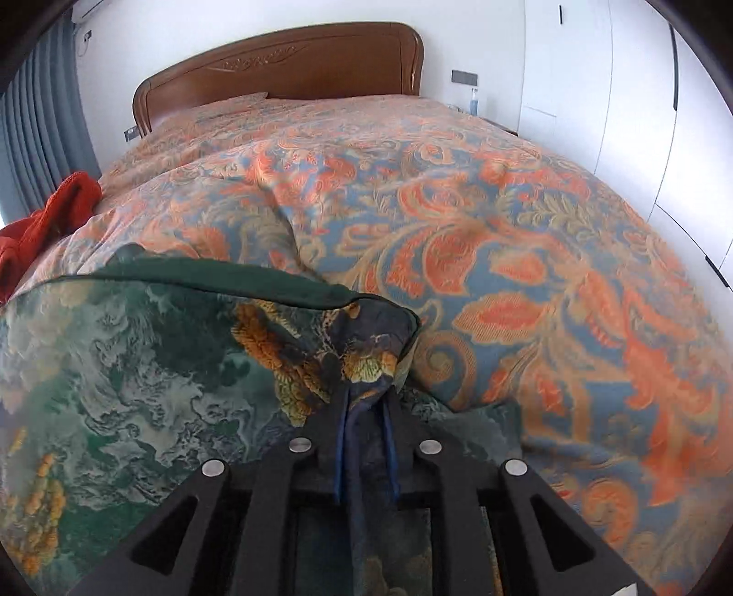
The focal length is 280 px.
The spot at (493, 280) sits 16.2 centimetres from the camera.
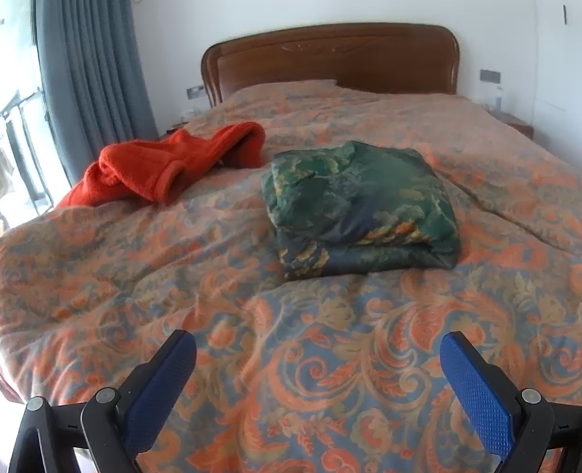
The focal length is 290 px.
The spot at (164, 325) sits 35.5 centimetres from the camera.
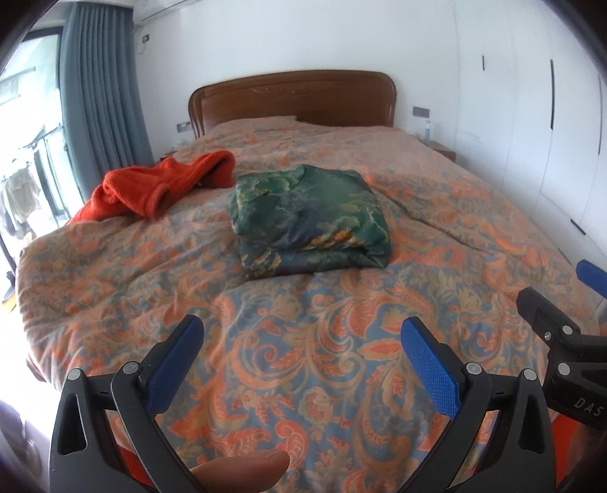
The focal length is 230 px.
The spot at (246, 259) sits 39.7 centimetres from the camera.
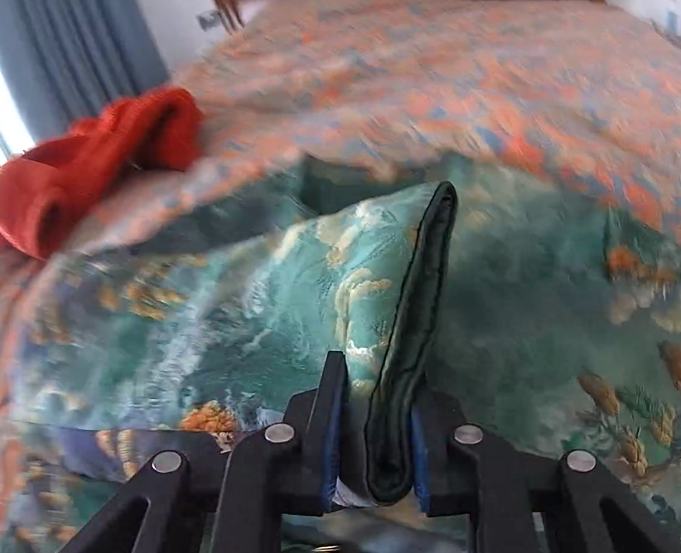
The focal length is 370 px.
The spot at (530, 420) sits 14.0 centimetres from the camera.
